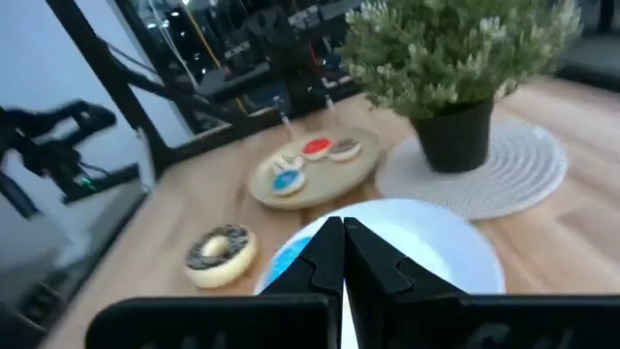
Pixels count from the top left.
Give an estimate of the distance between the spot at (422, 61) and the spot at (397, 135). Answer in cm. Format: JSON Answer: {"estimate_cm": 24}
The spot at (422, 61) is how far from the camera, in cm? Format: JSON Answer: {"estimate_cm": 25}
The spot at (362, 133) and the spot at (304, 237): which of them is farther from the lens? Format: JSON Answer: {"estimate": "spot at (362, 133)"}
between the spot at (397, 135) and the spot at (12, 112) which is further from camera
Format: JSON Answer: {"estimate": "spot at (12, 112)"}
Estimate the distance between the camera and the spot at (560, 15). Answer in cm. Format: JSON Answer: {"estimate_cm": 25}
